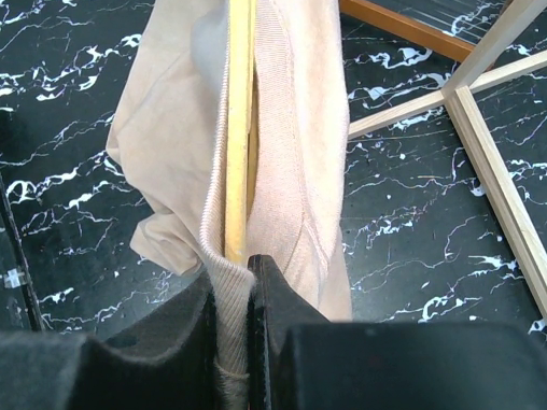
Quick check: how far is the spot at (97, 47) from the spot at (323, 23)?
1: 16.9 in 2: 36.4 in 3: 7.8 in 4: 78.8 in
1
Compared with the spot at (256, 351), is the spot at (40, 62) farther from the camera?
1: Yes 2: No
1
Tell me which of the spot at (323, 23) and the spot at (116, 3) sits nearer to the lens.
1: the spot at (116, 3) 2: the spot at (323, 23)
2
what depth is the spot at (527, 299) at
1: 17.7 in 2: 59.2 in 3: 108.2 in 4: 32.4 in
1
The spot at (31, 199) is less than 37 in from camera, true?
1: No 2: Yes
2
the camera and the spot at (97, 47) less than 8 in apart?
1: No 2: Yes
1
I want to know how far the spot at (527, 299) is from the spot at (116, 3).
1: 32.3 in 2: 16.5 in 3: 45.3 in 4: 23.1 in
4
